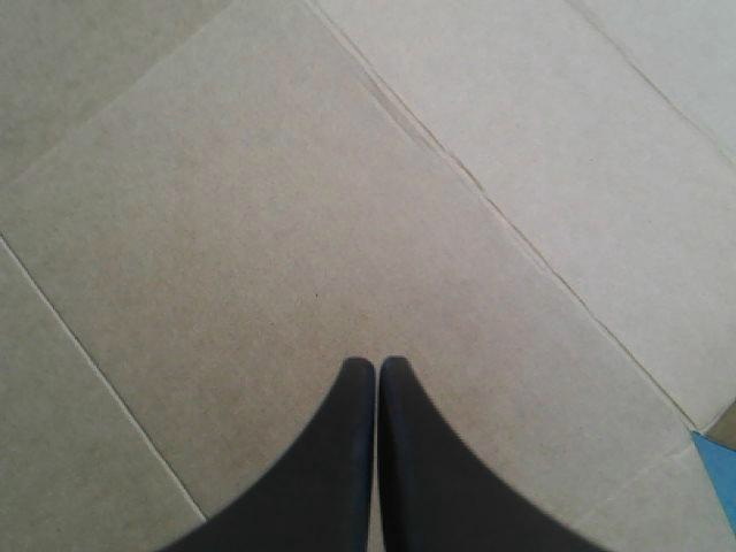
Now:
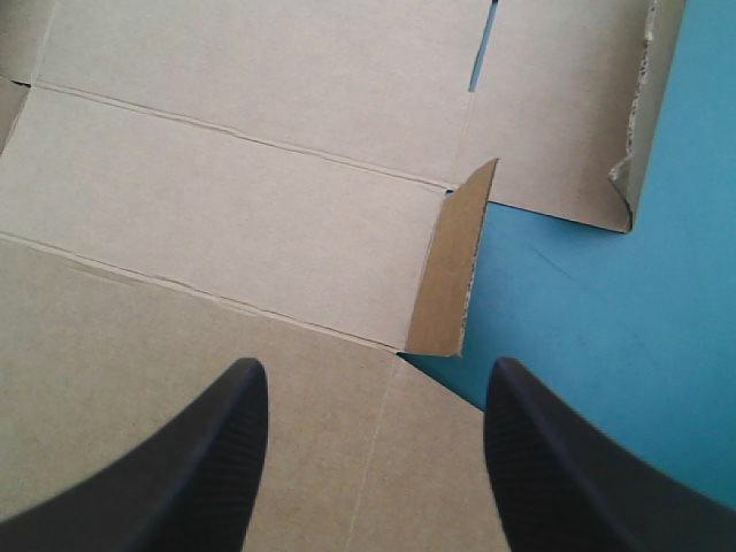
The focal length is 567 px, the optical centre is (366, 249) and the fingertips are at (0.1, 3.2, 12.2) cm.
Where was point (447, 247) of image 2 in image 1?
out of view
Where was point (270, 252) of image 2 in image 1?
[599, 213]
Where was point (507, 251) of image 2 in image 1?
out of view
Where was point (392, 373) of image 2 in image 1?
[670, 450]
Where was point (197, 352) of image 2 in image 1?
[445, 266]
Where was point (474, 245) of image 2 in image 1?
out of view
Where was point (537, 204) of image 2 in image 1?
out of view
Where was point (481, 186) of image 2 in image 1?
out of view
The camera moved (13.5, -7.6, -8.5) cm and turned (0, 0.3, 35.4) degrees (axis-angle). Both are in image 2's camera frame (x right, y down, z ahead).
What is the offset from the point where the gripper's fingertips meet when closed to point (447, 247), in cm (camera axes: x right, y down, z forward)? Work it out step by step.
In image 1: out of view, so can't triangulate
Depth by eye ≈ 29.4 cm
Right of the camera = (x - centre x) · depth / focal length = (447 - 366) · 29.4 / 567 = 4.2 cm
Down from the camera = (y - centre y) · depth / focal length = (247 - 249) · 29.4 / 567 = -0.1 cm
From the fingertips = (right, down, depth) - fingertips = (4.2, -0.1, 29.4) - (0.1, 3.2, 12.2) = (4.1, -3.3, 17.2) cm
Is that point where the fingertips would close? no
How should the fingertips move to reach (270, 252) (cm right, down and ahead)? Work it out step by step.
In image 1: (599, 213)
Lens distortion: small
Without the rotation = (599, 213) rotated by (0, -0.3, -35.4) degrees = (532, 86)
Parallax in x = 532 - 270 = 262 px
Pixels from centre = 532 - 366 = 166 px
Depth = (focal length · move right - pixels from centre · move ahead) / parallax = (567 · 13.5 - 166 · (-8.5)) / 262 = (7654.5 - (-1411)) / 262 = 9065.5 / 262 = 34.6 cm
Right of the camera = (x - centre x) · depth / focal length = (270 - 366) · 34.6 / 567 = -5.9 cm
Down from the camera = (y - centre y) · depth / focal length = (252 - 249) · 34.6 / 567 = 0.2 cm
From the fingertips = (right, down, depth) - fingertips = (-5.9, 0.2, 34.6) - (0.1, 3.2, 12.2) = (-6.0, -3.0, 22.4) cm
Is that point where the fingertips would close? no
